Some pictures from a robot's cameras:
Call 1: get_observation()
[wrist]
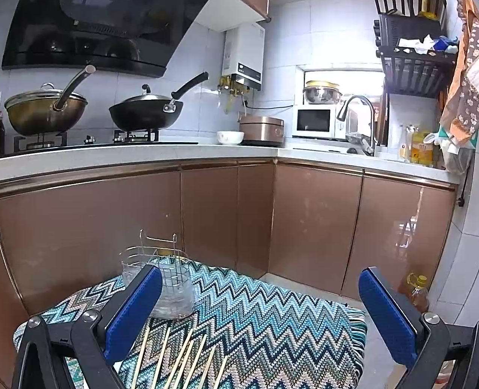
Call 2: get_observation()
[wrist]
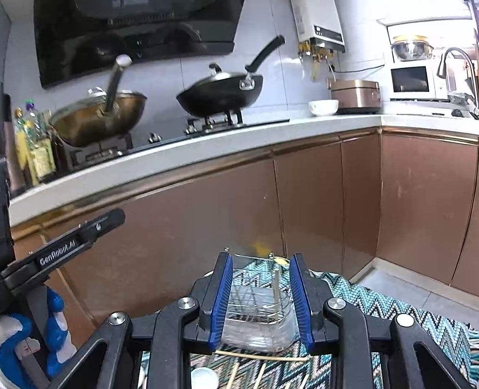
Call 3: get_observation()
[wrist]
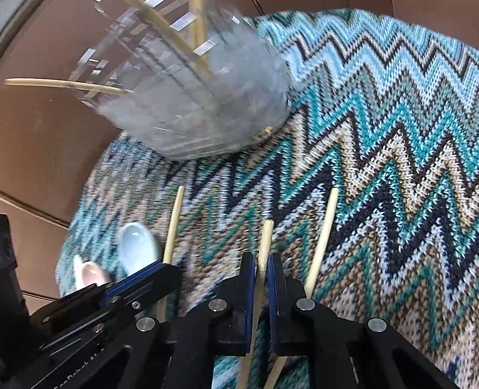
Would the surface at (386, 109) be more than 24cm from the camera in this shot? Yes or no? no
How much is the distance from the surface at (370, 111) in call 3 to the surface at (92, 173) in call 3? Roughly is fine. 35cm
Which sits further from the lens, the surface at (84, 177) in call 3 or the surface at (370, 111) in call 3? the surface at (84, 177) in call 3
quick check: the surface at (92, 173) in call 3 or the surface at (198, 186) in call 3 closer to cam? the surface at (198, 186) in call 3
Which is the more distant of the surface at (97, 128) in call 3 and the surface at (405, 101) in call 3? the surface at (97, 128) in call 3
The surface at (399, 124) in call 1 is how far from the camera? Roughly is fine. 118cm
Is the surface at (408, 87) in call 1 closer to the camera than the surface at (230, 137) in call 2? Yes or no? no
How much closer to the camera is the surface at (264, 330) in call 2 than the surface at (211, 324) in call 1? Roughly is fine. 11cm
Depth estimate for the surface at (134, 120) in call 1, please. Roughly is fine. 78cm
